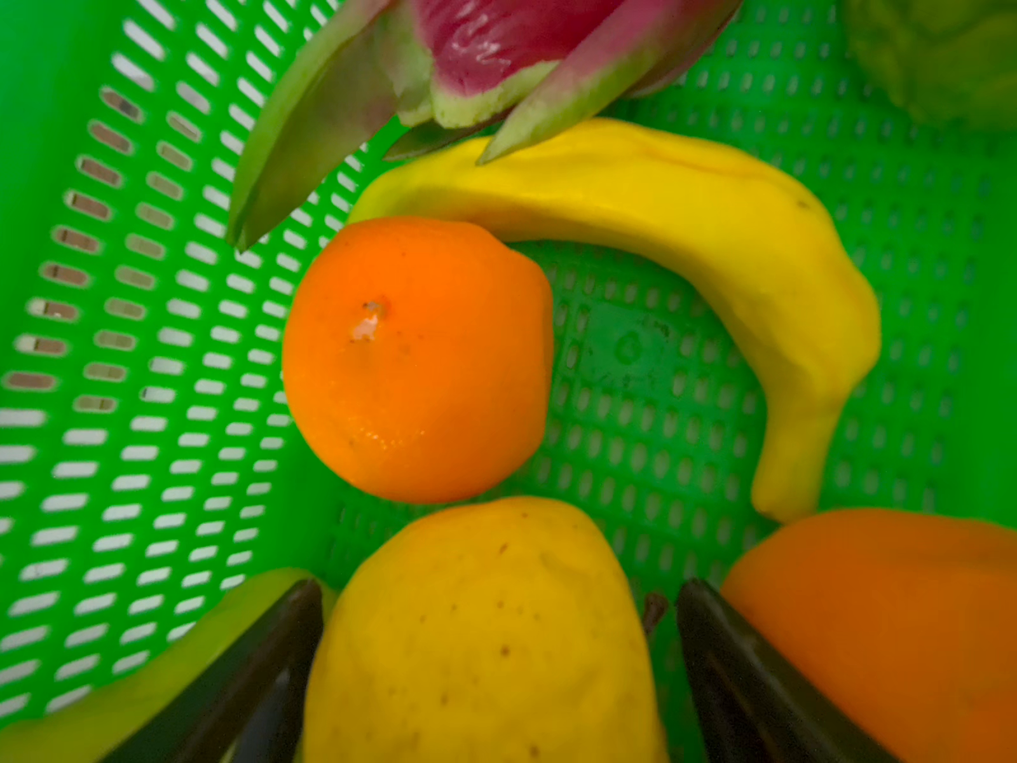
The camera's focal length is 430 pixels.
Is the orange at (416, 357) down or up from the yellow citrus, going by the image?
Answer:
Up
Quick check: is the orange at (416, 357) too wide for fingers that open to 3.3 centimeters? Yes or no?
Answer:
Yes
